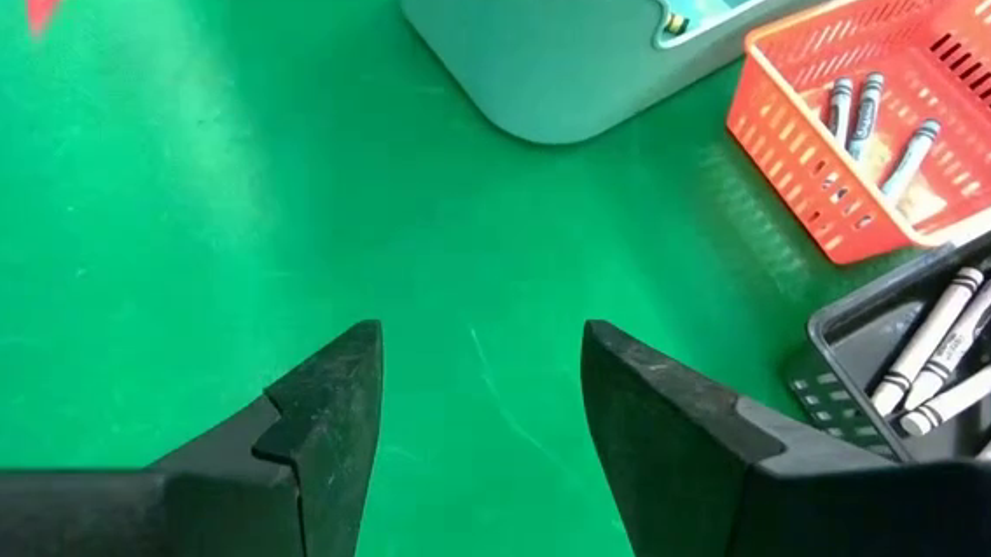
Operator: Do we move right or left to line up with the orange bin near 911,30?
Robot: right
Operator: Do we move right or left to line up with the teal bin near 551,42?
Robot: right
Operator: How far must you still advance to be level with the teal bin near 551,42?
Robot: around 12.6cm
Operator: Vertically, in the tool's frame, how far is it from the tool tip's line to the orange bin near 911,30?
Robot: up 6.2cm
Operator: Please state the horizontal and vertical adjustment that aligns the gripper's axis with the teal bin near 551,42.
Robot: right 3.0cm / up 5.5cm
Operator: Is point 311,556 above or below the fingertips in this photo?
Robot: below
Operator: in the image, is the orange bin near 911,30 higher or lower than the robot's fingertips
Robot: higher
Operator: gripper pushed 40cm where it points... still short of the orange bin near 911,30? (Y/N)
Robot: N
